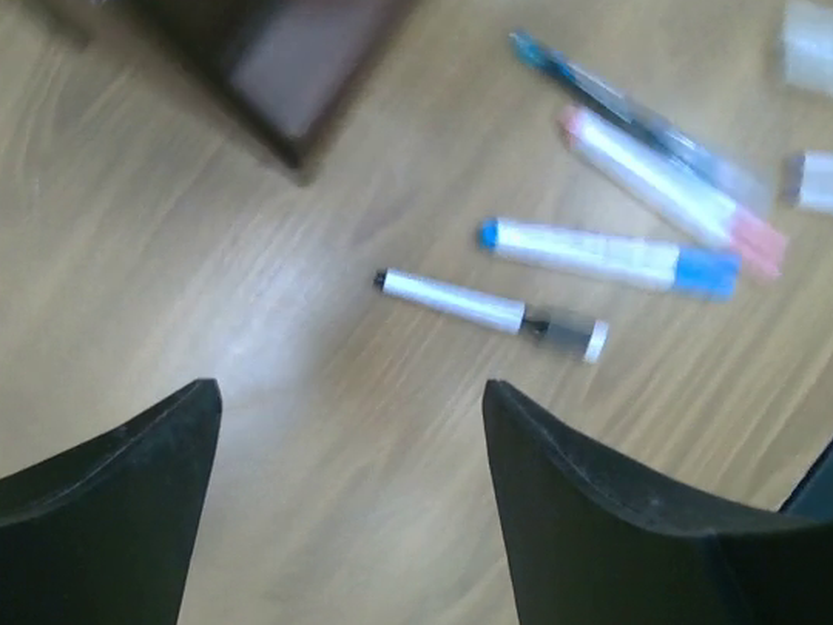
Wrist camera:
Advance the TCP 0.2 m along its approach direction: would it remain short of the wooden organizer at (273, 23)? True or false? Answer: false
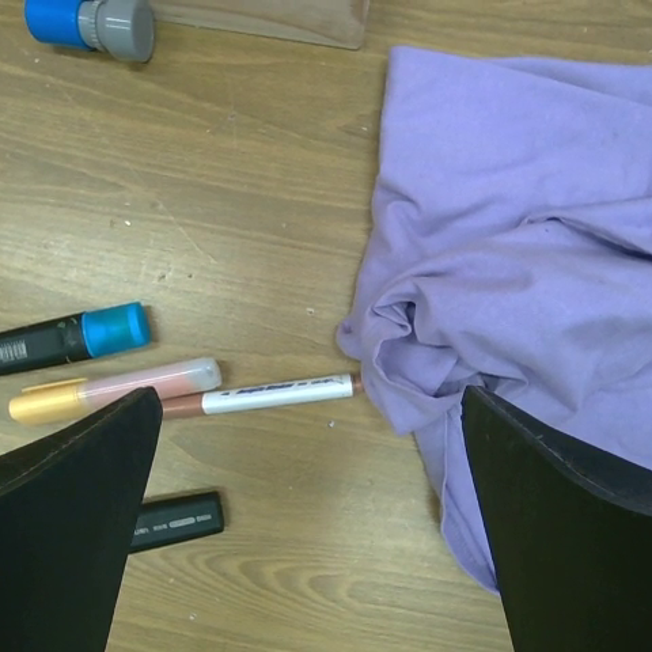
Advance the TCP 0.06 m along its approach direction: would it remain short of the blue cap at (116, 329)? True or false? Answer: true
